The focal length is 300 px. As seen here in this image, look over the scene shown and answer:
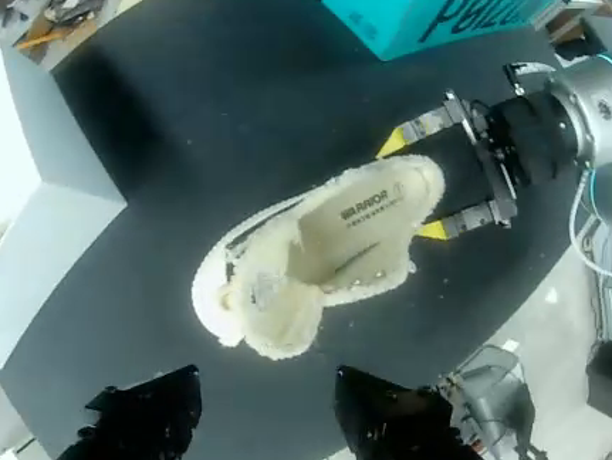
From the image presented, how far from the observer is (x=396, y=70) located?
0.325m

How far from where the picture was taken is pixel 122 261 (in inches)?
11.07

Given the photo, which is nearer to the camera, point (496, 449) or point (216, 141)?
point (216, 141)

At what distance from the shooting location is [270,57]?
0.312m

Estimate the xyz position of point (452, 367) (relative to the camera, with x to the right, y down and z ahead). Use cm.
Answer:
(18.4, 16.0, 30.9)

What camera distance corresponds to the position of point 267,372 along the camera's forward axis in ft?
0.944

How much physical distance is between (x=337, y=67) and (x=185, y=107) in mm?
180

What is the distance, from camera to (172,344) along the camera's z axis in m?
0.280

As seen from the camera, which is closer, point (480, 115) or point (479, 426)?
point (480, 115)

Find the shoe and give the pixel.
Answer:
(327,246)

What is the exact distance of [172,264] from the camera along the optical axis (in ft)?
0.940

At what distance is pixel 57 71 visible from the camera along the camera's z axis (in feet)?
0.942

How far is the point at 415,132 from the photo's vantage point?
25.8 cm

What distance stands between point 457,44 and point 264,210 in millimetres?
376

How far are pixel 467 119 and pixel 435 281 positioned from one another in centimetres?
17.6

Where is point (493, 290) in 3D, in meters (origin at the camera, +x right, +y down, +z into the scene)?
(0.238, 0.067, 0.319)

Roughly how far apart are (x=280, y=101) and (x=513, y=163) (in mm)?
241

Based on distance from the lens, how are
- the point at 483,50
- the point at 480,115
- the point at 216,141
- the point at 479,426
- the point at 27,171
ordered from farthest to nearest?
the point at 479,426 > the point at 483,50 > the point at 216,141 > the point at 480,115 > the point at 27,171
